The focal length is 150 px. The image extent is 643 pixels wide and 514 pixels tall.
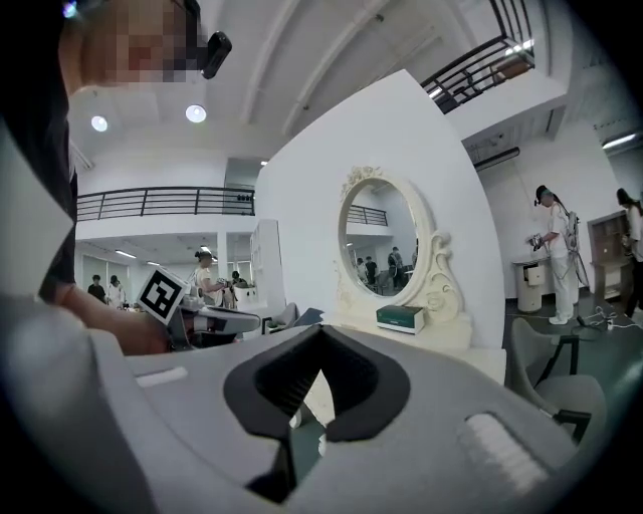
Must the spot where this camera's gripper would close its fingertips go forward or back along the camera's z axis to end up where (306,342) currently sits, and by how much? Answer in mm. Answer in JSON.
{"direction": "back", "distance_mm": 19}

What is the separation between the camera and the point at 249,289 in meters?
2.591

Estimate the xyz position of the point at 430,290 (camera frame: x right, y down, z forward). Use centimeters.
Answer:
(37.3, 12.7, 45.3)

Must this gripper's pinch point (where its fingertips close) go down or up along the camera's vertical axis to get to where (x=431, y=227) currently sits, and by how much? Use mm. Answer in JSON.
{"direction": "up", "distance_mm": 144}

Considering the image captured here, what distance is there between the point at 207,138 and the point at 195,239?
3.051 m

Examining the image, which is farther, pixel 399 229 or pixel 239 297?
pixel 239 297

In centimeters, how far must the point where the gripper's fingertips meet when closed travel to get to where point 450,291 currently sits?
51.9

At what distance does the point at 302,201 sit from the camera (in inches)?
49.11

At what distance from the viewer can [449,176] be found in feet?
1.264

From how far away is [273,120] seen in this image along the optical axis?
3744 mm

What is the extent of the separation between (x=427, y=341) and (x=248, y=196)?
4.427 m

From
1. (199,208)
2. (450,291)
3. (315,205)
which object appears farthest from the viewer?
(199,208)

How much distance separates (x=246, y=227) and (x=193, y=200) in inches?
60.29

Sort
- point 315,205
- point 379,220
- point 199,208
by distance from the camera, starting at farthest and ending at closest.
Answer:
1. point 199,208
2. point 315,205
3. point 379,220

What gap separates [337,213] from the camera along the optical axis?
0.870m

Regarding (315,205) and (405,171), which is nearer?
(405,171)

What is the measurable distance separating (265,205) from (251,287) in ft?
4.991

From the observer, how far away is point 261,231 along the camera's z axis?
1.858 m

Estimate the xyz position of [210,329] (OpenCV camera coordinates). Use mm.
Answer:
(-173, 117, 188)

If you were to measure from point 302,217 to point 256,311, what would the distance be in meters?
1.239

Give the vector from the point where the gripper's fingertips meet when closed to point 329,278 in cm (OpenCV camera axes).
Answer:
(4.9, 11.1, 89.0)

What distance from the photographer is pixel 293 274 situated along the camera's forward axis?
1.534 m

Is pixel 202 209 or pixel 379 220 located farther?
pixel 202 209

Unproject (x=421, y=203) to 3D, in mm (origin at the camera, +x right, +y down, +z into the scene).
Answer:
(351, -181, 469)

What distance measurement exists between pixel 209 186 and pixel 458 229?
15.287 ft

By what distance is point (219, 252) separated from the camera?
3.062 metres

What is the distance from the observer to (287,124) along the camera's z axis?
12.678 feet
